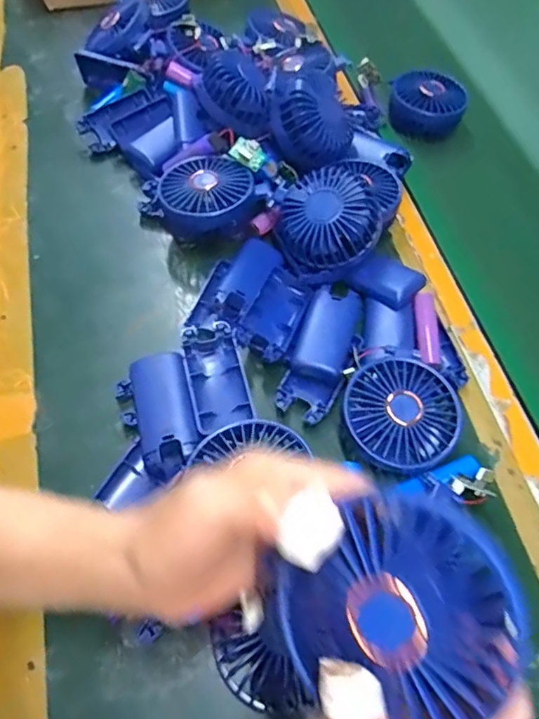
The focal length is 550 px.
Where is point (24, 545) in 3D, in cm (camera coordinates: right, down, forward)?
(-11.4, 8.6, 25.4)

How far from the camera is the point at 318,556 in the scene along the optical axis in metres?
0.195

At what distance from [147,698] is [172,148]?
1.614ft

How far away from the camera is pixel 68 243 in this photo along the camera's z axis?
0.548 m

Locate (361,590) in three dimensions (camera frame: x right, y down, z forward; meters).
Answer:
(0.033, 0.081, 0.193)

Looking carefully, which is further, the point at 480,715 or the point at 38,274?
the point at 38,274

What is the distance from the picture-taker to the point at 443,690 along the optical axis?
0.588ft

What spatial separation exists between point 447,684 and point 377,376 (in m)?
0.263

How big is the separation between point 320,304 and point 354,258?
51 millimetres

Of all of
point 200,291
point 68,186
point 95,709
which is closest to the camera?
point 95,709

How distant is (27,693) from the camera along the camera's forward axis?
1.110ft

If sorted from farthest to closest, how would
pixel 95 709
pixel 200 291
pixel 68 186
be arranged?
pixel 68 186 > pixel 200 291 > pixel 95 709

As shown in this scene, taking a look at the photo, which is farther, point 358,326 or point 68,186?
point 68,186

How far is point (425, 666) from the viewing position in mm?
183

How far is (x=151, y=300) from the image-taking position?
50.6 centimetres

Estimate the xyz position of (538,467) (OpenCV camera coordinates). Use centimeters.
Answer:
(21.1, 8.5, 42.8)

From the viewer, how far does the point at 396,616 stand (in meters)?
0.186

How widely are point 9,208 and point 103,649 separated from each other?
42.6 centimetres

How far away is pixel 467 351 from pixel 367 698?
0.364 metres

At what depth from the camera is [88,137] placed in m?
0.606

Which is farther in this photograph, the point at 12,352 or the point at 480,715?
the point at 12,352

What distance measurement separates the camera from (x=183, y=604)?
9.42 inches

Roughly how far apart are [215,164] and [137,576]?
0.405 m
